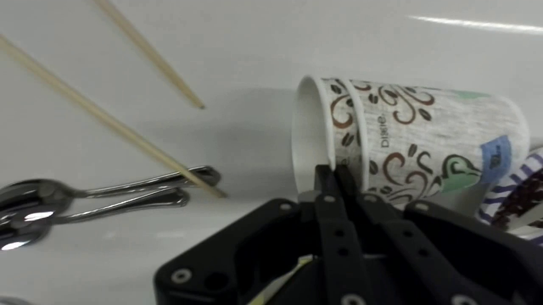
the cup at x=442, y=138 camera range = 166 mm
required jaw opening for the cup at x=442, y=138 = 69 mm
